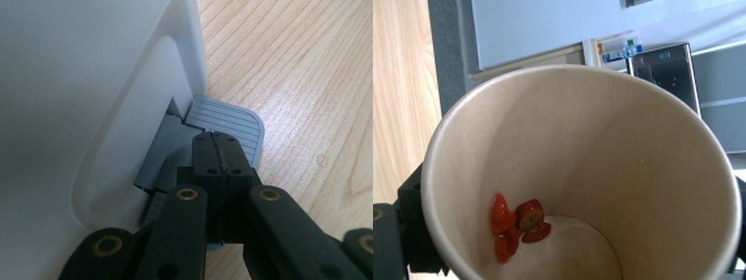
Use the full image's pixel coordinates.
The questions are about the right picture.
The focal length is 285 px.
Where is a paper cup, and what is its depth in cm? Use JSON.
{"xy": [581, 182], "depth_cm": 13.4}
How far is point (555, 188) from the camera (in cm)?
14.1
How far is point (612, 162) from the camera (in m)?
0.116
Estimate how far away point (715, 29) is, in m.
1.471
